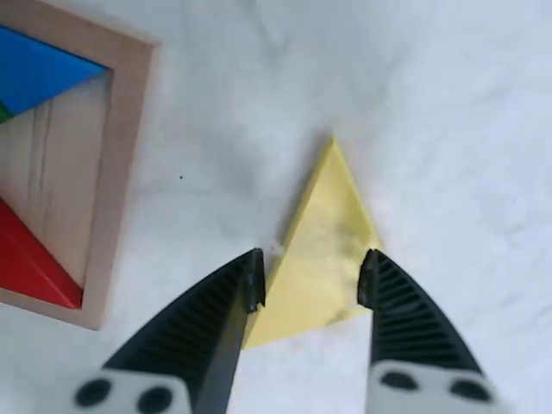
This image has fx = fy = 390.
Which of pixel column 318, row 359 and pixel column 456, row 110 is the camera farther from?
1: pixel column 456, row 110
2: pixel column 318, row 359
2
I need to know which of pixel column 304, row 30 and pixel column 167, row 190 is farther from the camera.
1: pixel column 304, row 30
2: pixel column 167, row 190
2
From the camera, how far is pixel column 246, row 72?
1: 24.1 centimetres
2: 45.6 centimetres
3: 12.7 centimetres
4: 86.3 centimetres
3
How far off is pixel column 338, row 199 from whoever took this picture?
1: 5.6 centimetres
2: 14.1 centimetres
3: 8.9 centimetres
2
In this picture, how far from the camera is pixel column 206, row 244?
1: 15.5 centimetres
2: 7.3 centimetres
1
